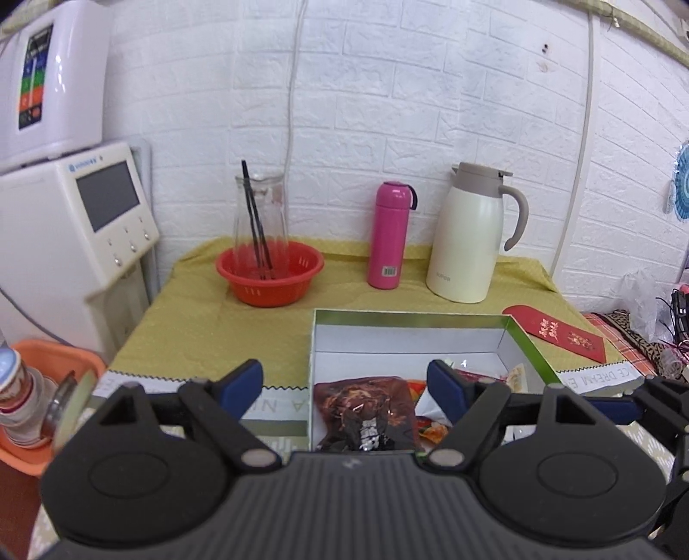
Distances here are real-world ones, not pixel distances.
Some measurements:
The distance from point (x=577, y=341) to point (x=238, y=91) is 78.8 cm.
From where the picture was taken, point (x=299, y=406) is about 33.9 cm away.
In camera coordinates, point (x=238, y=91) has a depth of 48.8 cm.
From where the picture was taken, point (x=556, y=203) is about 65.0 cm away.
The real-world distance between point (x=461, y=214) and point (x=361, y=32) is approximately 39.5 cm.
